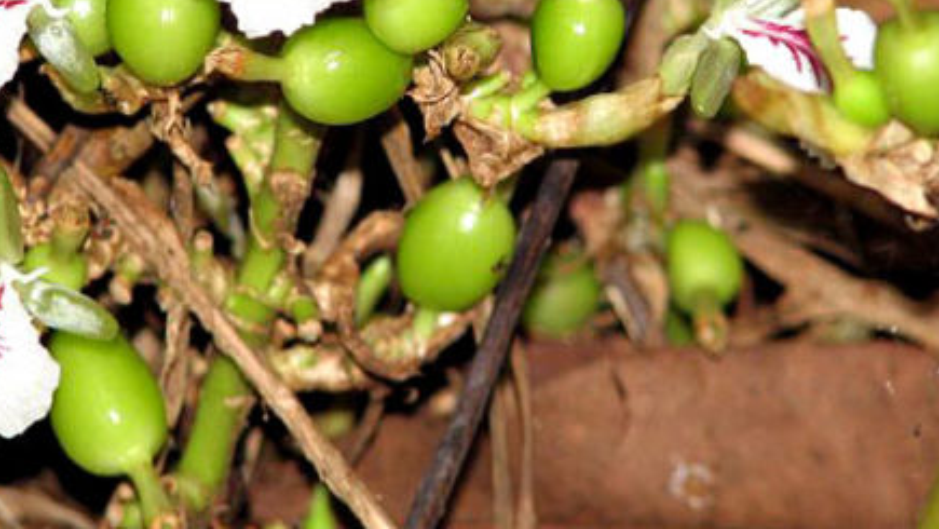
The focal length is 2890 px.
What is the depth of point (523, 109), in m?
0.267
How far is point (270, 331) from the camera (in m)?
0.283
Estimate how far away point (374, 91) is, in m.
0.253
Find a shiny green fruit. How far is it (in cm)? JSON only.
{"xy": [106, 404], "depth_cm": 26.7}
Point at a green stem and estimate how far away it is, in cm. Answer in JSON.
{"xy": [251, 307], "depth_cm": 28.0}
